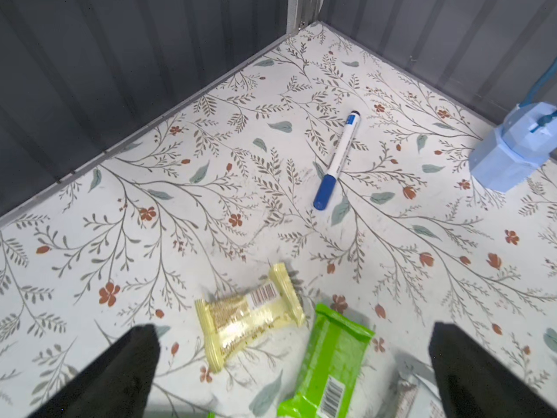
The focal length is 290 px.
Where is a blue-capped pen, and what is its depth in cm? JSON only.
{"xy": [339, 159], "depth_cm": 34.5}
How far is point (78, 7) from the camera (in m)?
0.281
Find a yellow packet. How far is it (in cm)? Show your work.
Location: (249, 320)
Edge pixels: (203, 338), (296, 295)
Size in pixels = √((296 - 203)² + (338 - 295)²) = 102 px
Real size ≈ 8.4 cm
Distance = focal length · real size / size in pixels = 290 · 8.4 / 102 = 23.9 cm
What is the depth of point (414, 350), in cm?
26.3
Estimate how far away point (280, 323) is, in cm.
25.7
